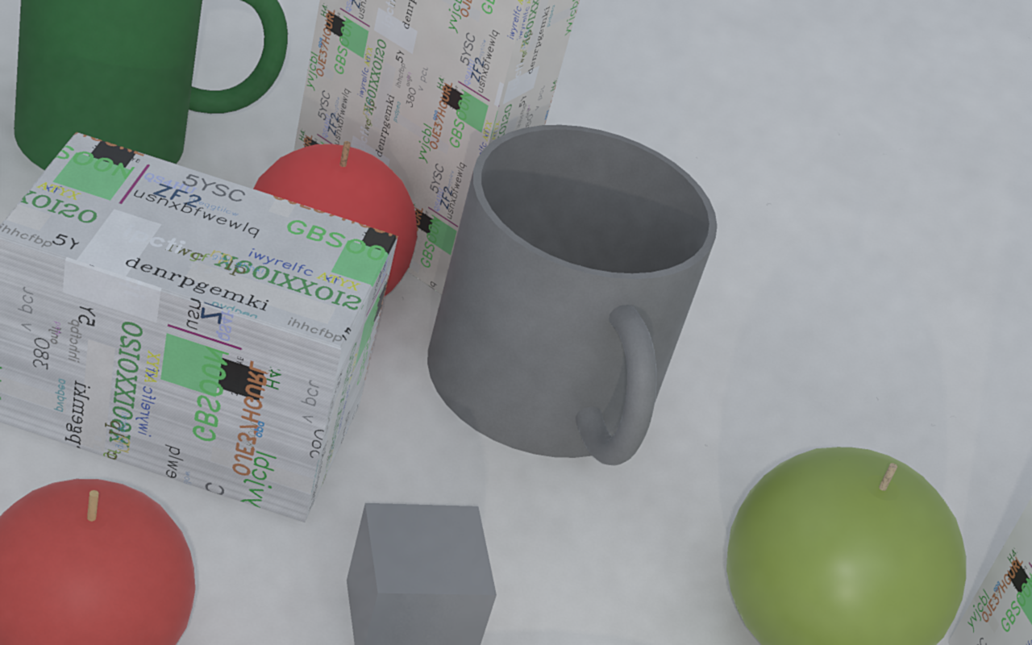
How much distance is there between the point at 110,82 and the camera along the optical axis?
0.70 m

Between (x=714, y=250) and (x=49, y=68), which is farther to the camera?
(x=714, y=250)

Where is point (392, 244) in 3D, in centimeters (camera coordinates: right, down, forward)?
(-4.2, -2.6, 61.2)

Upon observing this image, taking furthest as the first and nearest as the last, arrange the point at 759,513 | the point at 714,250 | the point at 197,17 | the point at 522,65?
the point at 714,250, the point at 197,17, the point at 522,65, the point at 759,513

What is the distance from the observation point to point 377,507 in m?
0.58

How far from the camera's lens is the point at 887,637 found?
0.57 m

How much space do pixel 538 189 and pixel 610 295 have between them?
0.09 m

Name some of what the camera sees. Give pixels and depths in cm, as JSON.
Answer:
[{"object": "block", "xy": [420, 576], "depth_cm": 55.9}]

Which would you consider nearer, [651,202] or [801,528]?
[801,528]

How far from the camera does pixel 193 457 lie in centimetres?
60.9

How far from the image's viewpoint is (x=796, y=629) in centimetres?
57.8

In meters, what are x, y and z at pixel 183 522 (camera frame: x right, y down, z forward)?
(-0.112, 0.067, 0.605)

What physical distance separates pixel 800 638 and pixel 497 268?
6.43 inches

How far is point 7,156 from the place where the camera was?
0.73m

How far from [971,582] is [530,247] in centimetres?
21.0

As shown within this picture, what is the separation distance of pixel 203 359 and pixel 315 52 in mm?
178

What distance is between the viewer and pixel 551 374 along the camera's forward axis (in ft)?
2.11

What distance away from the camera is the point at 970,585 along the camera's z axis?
0.67 m
